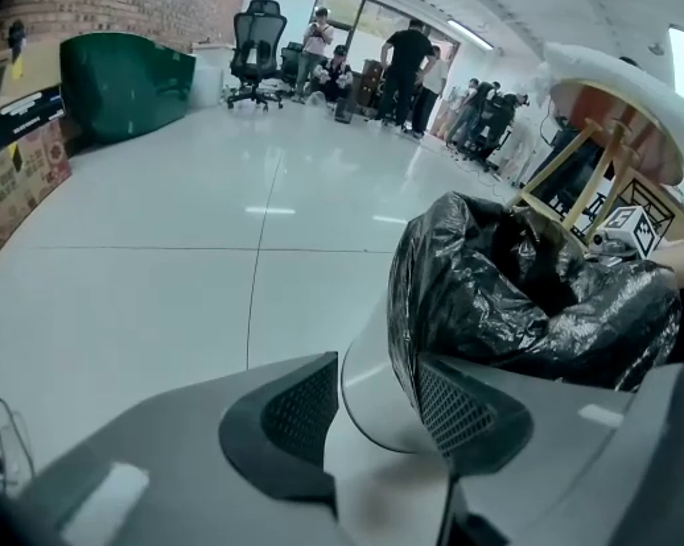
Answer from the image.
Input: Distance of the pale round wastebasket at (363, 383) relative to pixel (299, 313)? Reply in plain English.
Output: I'd say 17.5 centimetres.
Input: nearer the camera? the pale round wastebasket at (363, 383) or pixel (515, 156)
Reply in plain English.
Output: The pale round wastebasket at (363, 383) is closer.
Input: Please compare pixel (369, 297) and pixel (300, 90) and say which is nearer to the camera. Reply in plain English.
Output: Pretty sure it's pixel (369, 297).
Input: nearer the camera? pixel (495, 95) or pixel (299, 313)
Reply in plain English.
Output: Pretty sure it's pixel (299, 313).
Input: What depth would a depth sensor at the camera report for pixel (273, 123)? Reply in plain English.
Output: About 137.3 centimetres from the camera.
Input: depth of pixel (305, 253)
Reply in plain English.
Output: Its depth is about 49.5 centimetres.
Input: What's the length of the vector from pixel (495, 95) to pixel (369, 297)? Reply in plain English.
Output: It's about 366.3 centimetres.
